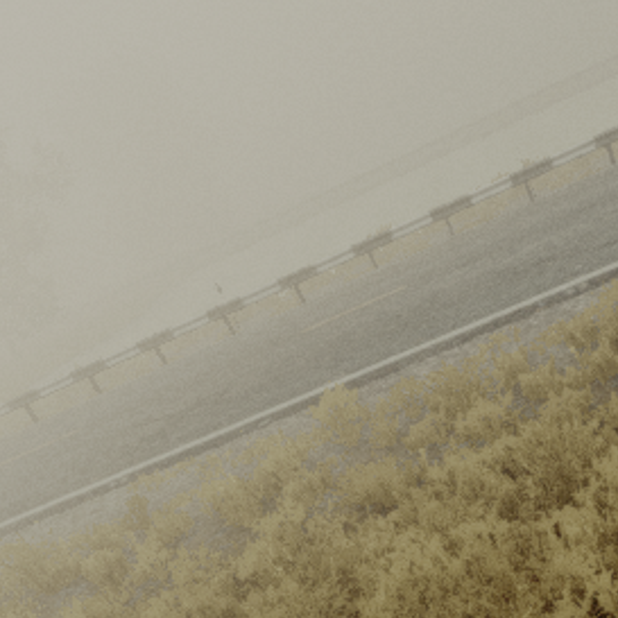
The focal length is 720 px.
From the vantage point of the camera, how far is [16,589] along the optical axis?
907 centimetres

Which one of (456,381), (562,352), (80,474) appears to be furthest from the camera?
(80,474)

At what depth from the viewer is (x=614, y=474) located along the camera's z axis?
506 cm

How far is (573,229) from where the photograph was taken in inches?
472

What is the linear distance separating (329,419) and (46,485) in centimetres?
657

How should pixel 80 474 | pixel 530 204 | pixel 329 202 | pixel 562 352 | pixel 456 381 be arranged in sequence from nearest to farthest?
pixel 456 381 < pixel 562 352 < pixel 80 474 < pixel 530 204 < pixel 329 202

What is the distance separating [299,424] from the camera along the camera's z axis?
33.3 ft

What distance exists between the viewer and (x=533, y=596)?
422 cm

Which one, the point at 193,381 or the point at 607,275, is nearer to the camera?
the point at 607,275

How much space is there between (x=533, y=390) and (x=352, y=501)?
7.39ft

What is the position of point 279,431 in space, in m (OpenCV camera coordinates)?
(-0.37, 1.69, 9.88)

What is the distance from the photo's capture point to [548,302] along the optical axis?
32.0 ft

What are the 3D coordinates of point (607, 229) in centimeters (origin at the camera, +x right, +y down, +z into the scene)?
(474, -123, 1114)

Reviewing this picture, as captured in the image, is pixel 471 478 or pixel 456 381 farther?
pixel 456 381

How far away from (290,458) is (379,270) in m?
9.82

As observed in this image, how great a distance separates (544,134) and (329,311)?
2622 centimetres

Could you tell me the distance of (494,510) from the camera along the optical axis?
571 cm

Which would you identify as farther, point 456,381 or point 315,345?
point 315,345

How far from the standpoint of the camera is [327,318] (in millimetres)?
14463

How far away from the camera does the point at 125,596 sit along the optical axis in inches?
282
